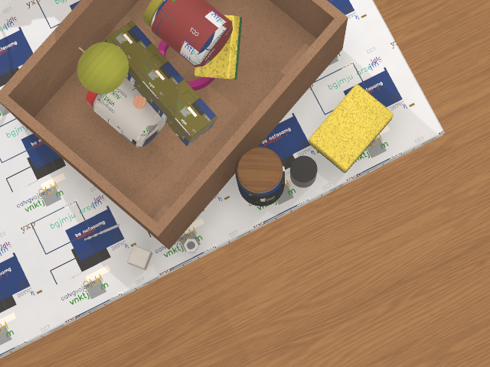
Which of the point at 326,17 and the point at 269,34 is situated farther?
the point at 269,34

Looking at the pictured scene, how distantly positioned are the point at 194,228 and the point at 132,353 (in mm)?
798

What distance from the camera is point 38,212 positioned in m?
1.901

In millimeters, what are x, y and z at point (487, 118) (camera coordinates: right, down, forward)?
(508, -136, 2672)

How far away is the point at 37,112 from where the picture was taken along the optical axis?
1916mm

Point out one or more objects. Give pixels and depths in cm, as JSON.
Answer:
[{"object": "block", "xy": [139, 257], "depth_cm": 185.8}]

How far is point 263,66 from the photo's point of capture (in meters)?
1.922

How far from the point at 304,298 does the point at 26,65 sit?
1.043 metres

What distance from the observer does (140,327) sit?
262.6 cm

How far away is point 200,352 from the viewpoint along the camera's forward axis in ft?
8.577

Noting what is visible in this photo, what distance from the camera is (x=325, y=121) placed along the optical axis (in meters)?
1.880

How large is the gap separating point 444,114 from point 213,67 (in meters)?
0.941

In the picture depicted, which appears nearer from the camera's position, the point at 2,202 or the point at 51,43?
the point at 51,43

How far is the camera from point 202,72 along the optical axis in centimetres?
186.8

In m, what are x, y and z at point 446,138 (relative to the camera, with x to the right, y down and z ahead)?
(0.423, -0.095, 2.668)

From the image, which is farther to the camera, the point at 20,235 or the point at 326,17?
the point at 20,235

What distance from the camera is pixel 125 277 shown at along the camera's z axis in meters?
1.881

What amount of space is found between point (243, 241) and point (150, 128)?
837 mm
